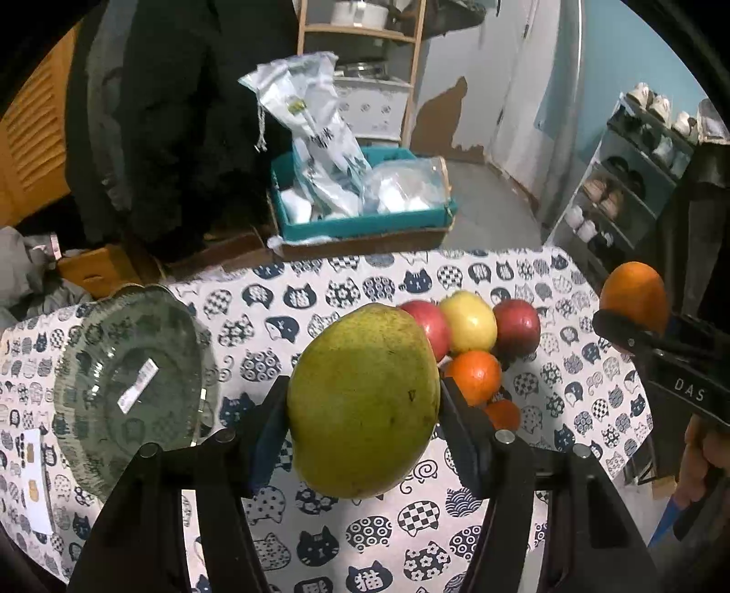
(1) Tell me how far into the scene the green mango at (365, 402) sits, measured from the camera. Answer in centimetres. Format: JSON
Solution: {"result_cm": 8.1}
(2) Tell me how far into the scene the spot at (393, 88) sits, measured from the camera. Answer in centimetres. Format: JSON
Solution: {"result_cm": 53.0}
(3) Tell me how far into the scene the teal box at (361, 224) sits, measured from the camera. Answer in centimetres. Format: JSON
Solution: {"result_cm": 47.5}
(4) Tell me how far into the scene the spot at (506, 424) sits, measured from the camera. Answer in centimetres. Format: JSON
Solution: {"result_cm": 23.6}
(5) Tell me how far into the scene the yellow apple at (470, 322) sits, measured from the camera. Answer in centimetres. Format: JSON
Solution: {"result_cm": 28.3}
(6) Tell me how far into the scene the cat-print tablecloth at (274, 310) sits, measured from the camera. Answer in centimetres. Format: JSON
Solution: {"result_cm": 30.5}
